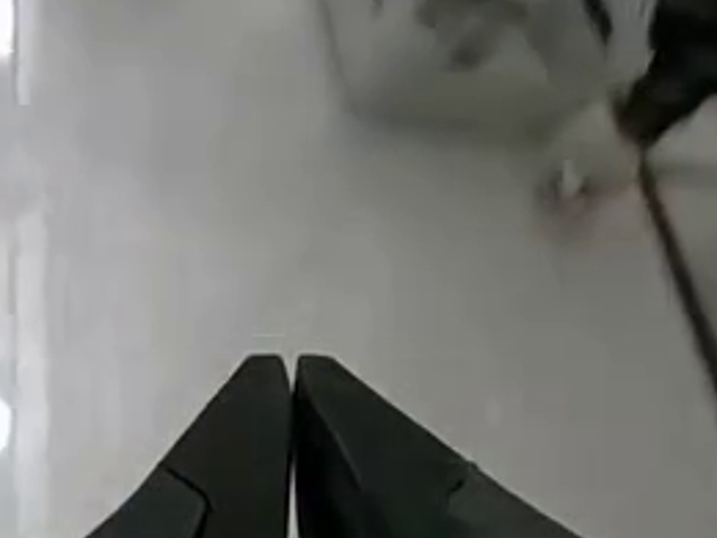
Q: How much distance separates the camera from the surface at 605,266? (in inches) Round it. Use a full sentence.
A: The distance between the lens and the surface at 605,266 is 25 inches.
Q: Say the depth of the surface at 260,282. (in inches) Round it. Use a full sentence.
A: The surface at 260,282 appears at a camera distance of 19 inches.
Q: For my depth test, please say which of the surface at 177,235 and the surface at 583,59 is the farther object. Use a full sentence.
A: Of the surface at 177,235 and the surface at 583,59, the one farther from the camera is the surface at 583,59.
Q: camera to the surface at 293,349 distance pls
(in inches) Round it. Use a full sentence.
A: The scene depth at the surface at 293,349 is 19 inches.
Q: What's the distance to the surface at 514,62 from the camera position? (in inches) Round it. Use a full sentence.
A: The distance between the lens and the surface at 514,62 is 23 inches.
